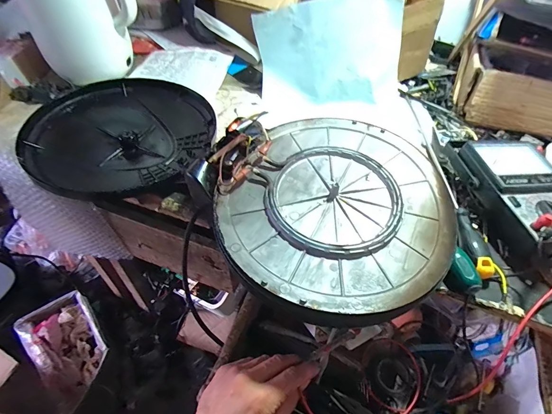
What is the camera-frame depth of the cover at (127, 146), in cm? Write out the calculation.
Edge pixels: (16, 153), (216, 125)
Physical span across the view ≈ 32.9 cm
Apparent span = √((216 - 16)² + (153 - 125)²) = 202 px
Focal length ≈ 310 px
Distance from the camera = focal length × physical span / apparent span = 310 × 32.9 / 202 = 50.5 cm
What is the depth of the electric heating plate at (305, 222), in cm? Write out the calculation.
Edge pixels: (191, 194), (452, 196)
Physical span across the view ≈ 30.9 cm
Apparent span = √((452 - 191)² + (196 - 194)²) = 261 px
Distance from the camera = focal length × physical span / apparent span = 310 × 30.9 / 261 = 36.7 cm
